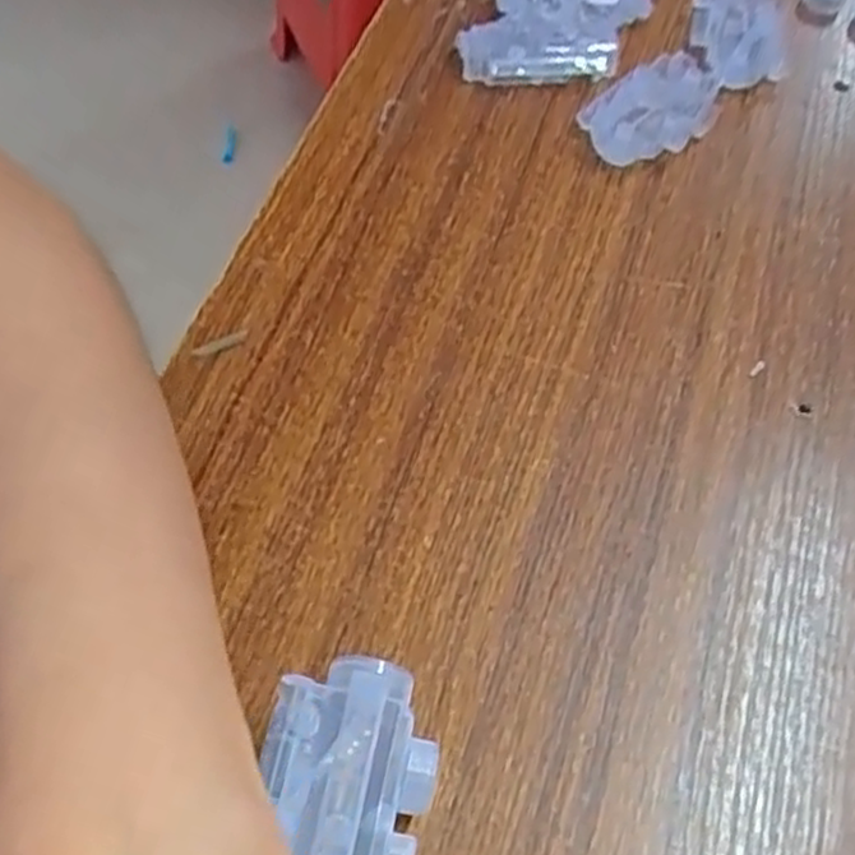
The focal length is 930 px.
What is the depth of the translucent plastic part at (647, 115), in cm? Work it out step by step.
Endpoints: (596, 155), (709, 72)
Real span ≈ 5.9 cm
Span in the image = √((709 - 596)² + (155 - 72)²) = 140 px
Depth = focal length · real span / span in the image = 930 · 5.9 / 140 = 39.2 cm
